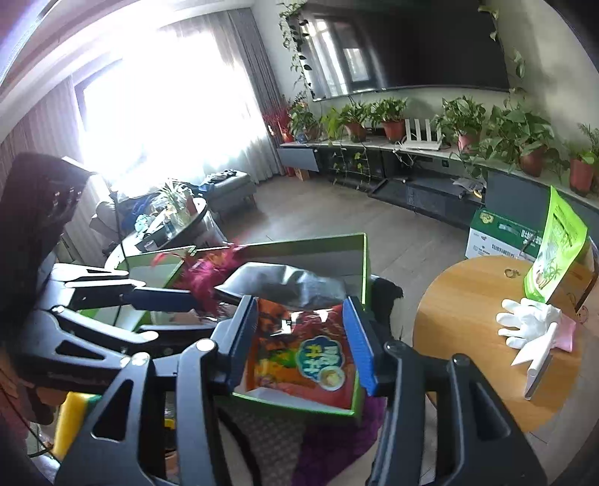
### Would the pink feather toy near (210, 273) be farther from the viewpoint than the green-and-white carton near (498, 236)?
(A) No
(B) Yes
(A)

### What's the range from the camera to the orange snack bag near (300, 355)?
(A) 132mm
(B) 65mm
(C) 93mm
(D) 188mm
(D)

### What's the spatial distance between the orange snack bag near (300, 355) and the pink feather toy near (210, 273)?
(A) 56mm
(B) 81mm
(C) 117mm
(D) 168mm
(D)

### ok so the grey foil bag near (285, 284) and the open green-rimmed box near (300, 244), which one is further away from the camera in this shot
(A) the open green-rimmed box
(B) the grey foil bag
(A)

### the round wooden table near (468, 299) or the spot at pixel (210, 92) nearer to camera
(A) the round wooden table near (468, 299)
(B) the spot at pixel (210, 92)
(A)

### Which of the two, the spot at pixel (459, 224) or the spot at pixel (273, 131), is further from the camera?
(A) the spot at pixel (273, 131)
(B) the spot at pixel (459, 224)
(A)

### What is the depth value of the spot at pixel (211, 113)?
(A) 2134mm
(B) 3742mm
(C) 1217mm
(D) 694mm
(A)

